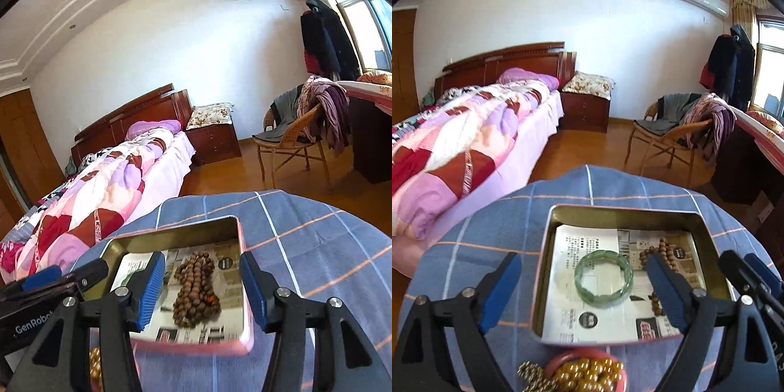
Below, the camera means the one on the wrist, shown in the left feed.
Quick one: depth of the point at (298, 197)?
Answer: About 25.1 cm
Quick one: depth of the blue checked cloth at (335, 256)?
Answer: About 15.2 cm
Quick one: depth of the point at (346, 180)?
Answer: About 106.9 cm
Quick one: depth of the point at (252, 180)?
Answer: About 153.3 cm
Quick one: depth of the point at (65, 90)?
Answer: About 211.8 cm
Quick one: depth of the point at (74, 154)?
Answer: About 246.6 cm
